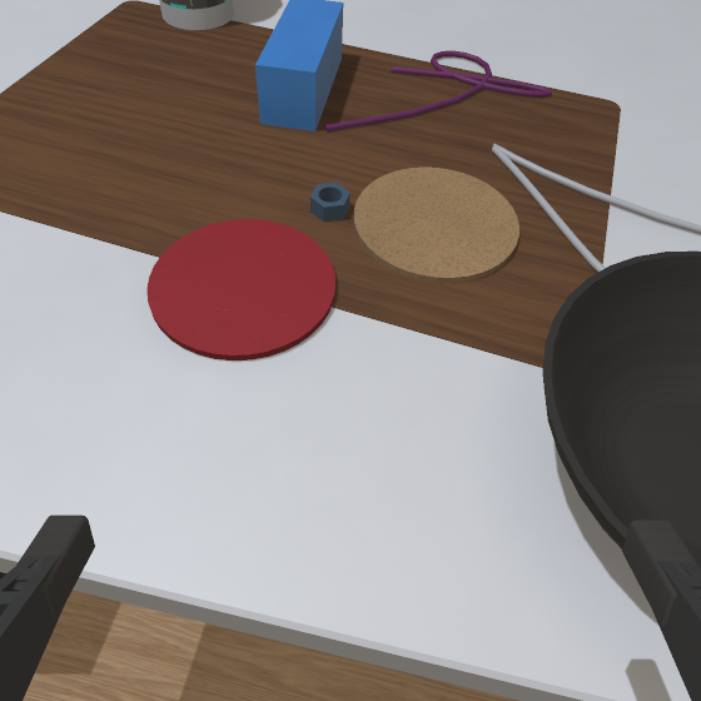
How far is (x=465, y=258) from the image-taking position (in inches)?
11.99

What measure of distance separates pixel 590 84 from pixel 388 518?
0.36 meters

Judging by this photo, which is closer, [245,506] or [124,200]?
[245,506]

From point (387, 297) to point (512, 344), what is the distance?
6.4 centimetres

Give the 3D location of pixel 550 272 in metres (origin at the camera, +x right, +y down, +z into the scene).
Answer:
(0.103, -0.040, 0.307)

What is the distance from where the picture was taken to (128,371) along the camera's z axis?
260 mm

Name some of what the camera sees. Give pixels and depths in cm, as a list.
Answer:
- coaster (242, 289): 28.5 cm
- block (299, 64): 34.8 cm
- nut (329, 195): 33.0 cm

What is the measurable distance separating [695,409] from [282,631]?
0.19 meters

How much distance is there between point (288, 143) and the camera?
1.197ft

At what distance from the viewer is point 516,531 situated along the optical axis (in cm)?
22.4

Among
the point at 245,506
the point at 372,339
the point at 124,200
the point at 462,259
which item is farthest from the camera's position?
the point at 124,200

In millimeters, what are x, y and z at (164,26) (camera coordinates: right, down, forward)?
(-140, -243, 447)

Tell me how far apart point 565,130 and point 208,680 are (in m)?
0.85

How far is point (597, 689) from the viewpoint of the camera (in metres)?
0.19

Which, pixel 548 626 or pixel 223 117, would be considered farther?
pixel 223 117

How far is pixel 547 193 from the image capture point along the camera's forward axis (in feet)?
1.14

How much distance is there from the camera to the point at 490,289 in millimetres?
298

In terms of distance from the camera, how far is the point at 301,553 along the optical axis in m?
0.21
